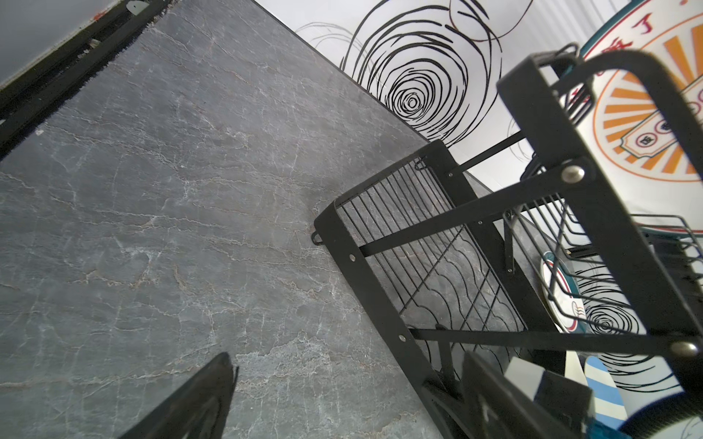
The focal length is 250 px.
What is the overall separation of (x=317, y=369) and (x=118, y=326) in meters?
0.175

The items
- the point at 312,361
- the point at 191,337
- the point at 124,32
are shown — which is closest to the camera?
the point at 191,337

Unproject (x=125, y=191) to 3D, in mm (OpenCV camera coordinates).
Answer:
(-199, -26, 219)

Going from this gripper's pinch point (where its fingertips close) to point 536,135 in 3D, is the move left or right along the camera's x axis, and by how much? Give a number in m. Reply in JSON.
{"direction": "right", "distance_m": 0.104}

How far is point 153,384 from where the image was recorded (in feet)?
0.623

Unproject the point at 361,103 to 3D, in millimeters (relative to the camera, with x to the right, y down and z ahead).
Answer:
(23, -205, 451)

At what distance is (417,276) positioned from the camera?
1.244ft

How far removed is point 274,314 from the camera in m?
0.252

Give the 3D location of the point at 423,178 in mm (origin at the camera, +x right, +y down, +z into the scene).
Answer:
(142, -79, 472)

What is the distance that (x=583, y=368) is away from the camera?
57.7cm

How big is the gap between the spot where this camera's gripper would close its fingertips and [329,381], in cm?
19.9

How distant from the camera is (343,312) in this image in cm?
29.6

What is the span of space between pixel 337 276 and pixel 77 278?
0.227 m

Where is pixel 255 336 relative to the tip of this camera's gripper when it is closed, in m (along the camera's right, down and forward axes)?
(-0.089, 0.052, 0.143)

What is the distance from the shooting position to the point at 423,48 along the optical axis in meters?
0.443

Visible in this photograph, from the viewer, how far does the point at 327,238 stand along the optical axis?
10.97 inches

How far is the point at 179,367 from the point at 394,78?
528 mm

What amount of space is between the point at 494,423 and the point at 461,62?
20.68 inches

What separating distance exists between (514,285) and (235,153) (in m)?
0.498

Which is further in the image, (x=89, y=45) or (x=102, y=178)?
(x=89, y=45)

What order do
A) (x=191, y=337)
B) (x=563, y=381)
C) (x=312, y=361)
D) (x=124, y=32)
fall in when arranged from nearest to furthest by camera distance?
(x=563, y=381) → (x=191, y=337) → (x=312, y=361) → (x=124, y=32)

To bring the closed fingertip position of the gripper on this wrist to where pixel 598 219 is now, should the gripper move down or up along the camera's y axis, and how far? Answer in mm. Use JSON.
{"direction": "up", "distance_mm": 53}

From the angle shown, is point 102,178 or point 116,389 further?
point 102,178

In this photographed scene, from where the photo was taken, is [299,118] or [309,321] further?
[299,118]

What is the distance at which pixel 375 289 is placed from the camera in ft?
0.856

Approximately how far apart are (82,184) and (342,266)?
241 mm

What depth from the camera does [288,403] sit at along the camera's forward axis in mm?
235
